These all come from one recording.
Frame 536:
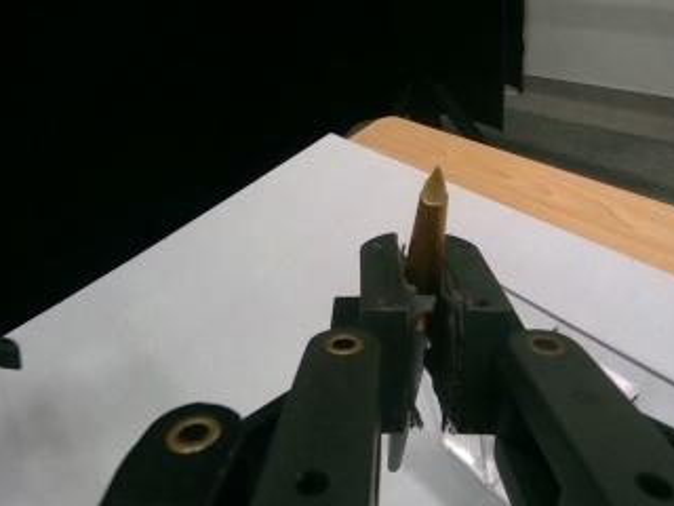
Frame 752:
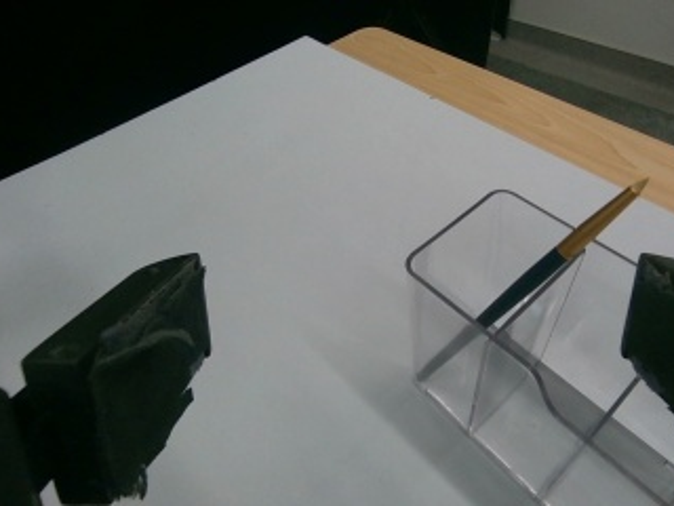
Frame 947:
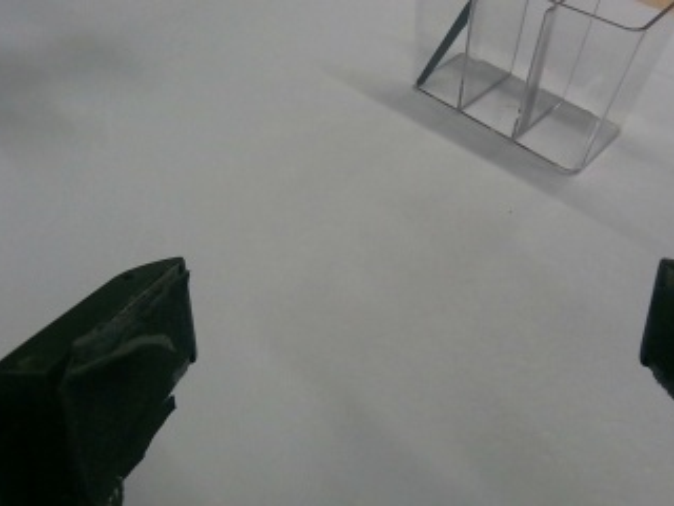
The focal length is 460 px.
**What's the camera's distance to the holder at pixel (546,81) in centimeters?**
22.9

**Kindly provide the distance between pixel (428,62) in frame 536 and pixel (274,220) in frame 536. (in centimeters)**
116.3

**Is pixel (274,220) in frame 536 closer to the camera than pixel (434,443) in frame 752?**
no

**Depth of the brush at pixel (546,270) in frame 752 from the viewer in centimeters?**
17.7

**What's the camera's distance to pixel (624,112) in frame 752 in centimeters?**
136.7

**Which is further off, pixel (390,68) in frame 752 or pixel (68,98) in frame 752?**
pixel (68,98) in frame 752

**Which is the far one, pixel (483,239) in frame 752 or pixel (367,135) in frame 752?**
pixel (367,135) in frame 752

